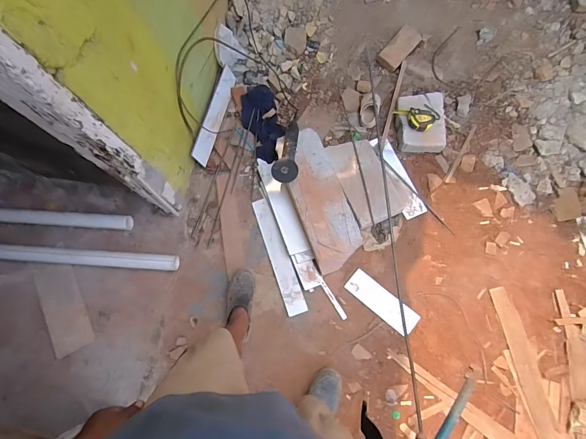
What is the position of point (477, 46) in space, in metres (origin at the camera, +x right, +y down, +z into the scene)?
(0.899, -0.844, 1.620)

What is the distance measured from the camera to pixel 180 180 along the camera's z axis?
53.94 inches

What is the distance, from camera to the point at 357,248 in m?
1.314

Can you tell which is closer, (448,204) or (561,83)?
(448,204)

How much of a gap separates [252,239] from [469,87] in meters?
1.231

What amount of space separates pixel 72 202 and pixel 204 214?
58.2cm

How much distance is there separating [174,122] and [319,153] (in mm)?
567

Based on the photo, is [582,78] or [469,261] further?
[582,78]

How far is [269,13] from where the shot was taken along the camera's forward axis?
5.234ft

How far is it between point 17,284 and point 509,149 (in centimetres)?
216.1

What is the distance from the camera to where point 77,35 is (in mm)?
734

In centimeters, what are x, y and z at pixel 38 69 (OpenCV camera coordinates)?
(-50.0, -29.5, 65.7)

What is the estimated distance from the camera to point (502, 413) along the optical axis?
1163 millimetres

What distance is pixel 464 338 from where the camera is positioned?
4.010 ft

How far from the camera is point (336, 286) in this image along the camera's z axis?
1.316 meters

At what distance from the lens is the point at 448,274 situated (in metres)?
1.303

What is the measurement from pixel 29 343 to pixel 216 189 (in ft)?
3.073

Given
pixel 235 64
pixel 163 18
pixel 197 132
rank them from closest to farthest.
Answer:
pixel 163 18 → pixel 197 132 → pixel 235 64

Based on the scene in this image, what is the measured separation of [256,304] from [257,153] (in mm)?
635

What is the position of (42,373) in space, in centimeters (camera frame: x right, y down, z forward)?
(-94.6, 58.1, 126.9)

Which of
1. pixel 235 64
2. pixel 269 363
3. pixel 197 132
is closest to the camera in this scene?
pixel 269 363

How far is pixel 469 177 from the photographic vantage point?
143.9cm

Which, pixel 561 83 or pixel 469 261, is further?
pixel 561 83
